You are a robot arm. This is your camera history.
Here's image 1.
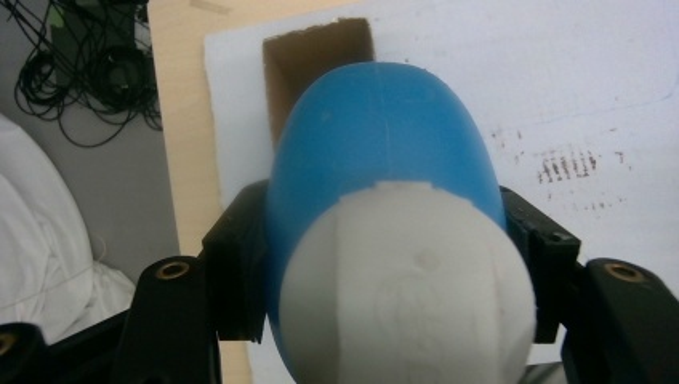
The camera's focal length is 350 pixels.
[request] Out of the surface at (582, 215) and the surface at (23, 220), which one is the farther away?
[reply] the surface at (23, 220)
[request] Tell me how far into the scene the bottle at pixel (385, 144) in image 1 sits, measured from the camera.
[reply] 78 millimetres
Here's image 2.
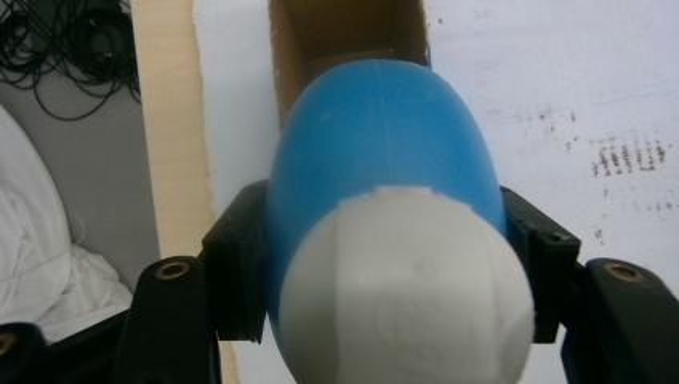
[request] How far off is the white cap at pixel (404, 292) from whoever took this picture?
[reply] 55 millimetres
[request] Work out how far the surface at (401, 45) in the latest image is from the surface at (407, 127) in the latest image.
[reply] 263 millimetres
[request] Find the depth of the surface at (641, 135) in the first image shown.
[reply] 426 millimetres
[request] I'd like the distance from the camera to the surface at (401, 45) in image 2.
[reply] 312 millimetres
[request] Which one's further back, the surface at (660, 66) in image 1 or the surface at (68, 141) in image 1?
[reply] the surface at (68, 141) in image 1
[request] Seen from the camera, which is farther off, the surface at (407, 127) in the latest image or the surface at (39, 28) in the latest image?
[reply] the surface at (39, 28) in the latest image
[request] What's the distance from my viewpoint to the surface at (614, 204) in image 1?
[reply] 427 millimetres
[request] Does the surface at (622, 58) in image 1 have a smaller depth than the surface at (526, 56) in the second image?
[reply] no
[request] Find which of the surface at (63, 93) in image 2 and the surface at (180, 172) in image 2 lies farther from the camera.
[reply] the surface at (63, 93) in image 2
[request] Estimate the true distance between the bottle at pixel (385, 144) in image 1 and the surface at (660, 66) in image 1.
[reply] 539 millimetres
